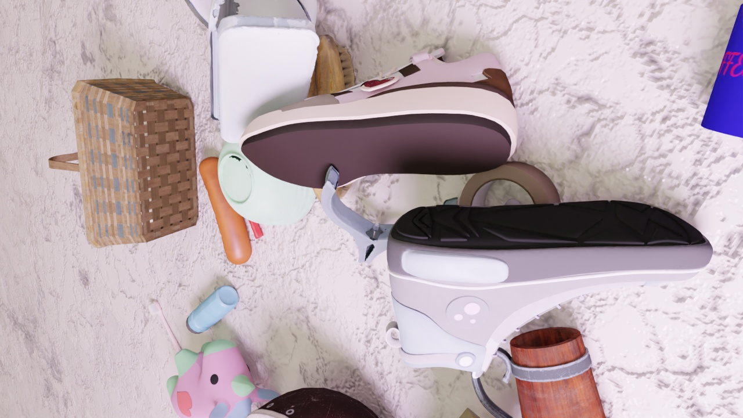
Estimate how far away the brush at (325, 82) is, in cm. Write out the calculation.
Edges: (343, 47), (338, 196)
Actual size across the view ≈ 17.5 cm
Apparent size = √((343 - 338)² + (196 - 47)²) = 149 px
Focal length ≈ 530 px
Depth = focal length · actual size / apparent size = 530 · 17.5 / 149 = 62.2 cm
